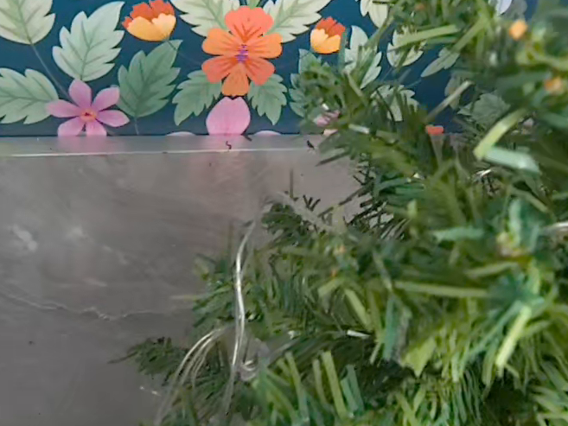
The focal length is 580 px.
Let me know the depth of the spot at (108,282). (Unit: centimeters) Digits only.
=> 43
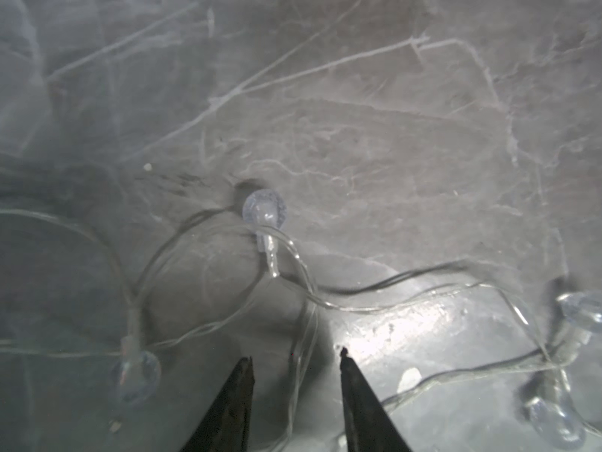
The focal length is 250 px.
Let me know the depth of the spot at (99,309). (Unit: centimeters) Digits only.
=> 9
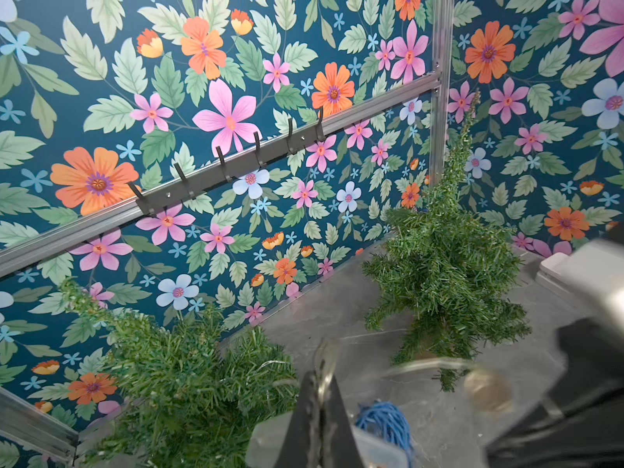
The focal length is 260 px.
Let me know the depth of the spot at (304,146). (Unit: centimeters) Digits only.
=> 65
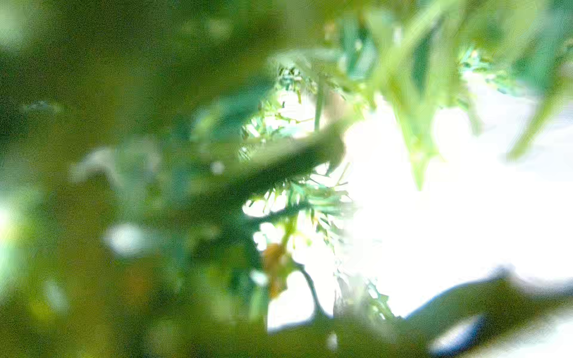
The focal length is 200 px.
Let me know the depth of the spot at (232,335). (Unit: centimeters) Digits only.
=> 7
